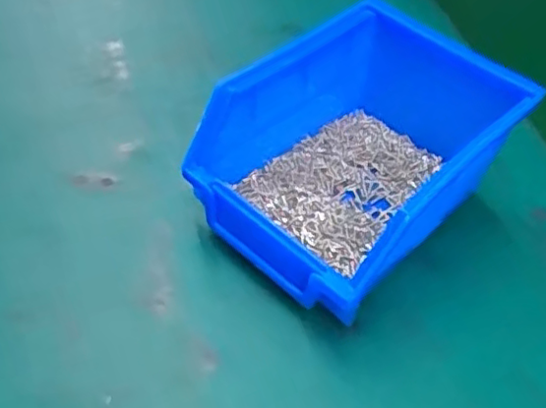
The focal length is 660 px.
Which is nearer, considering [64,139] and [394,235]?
[394,235]

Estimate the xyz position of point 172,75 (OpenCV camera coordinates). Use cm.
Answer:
(-6.3, -8.1, 41.3)

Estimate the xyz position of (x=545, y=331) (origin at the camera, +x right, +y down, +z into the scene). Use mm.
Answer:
(125, 58, 303)

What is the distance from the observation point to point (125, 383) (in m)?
0.276

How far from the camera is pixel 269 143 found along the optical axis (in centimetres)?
34.5

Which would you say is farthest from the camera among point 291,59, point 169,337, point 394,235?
point 291,59

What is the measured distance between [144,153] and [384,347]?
172 millimetres

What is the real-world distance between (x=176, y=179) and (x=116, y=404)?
0.417 feet

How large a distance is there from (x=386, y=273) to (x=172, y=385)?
0.362 ft

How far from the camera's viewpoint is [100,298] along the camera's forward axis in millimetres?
302

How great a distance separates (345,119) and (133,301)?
0.536 feet

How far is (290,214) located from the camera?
0.321 metres

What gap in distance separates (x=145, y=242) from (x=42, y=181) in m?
0.070

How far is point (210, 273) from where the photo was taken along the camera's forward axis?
323 mm

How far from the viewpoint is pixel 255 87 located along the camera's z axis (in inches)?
12.27

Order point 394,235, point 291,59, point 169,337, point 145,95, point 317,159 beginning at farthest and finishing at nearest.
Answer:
point 145,95
point 317,159
point 291,59
point 169,337
point 394,235

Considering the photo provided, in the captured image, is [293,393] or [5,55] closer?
[293,393]

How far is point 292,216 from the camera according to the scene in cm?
32.1

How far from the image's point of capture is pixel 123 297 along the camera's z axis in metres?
0.304

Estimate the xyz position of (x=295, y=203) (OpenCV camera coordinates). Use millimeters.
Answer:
(11, -1, 329)

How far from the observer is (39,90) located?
1.313 feet

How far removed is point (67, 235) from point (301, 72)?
0.142 m

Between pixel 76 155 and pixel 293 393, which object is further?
pixel 76 155
